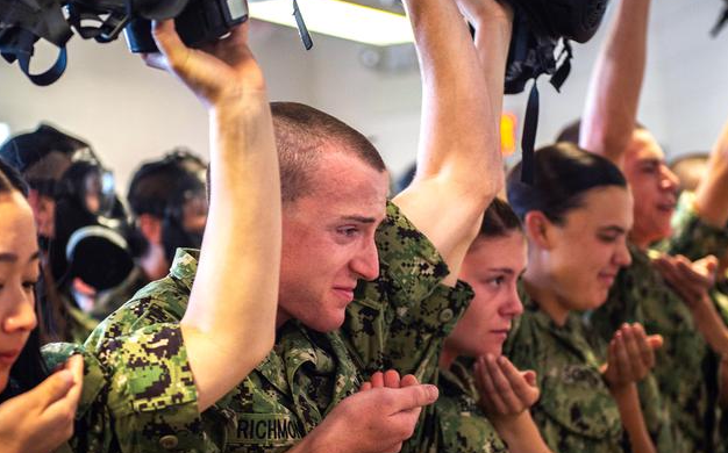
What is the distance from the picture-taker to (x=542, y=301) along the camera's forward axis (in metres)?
2.25

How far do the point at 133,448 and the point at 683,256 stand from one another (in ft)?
6.36

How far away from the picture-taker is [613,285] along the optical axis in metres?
2.58

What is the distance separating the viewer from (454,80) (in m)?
1.68

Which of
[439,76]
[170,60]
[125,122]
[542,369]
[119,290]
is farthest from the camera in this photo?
[125,122]

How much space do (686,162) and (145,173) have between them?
159cm

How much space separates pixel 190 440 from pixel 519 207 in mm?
1265

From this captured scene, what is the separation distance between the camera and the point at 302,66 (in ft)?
8.07

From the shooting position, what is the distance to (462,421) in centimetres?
176

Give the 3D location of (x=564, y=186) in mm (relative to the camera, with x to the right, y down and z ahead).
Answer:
(416, -83, 2297)

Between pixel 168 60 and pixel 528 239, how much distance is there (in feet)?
4.23

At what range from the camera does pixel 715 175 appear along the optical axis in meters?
2.80

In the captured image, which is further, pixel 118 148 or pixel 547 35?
pixel 118 148

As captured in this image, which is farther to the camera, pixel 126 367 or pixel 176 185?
pixel 176 185

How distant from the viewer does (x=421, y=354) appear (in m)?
1.68

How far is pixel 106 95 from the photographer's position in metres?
3.78

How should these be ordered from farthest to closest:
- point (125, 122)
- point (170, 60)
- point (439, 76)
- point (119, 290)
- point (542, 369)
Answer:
1. point (125, 122)
2. point (119, 290)
3. point (542, 369)
4. point (439, 76)
5. point (170, 60)

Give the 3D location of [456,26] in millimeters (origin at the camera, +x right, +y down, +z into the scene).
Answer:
(140, -303, 1675)

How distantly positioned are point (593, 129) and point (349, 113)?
636mm

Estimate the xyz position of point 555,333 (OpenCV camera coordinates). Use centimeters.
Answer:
(38, 21, 218)

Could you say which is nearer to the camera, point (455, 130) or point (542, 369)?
point (455, 130)

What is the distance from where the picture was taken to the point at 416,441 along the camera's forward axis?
1.76m

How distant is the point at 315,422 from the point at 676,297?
140 cm
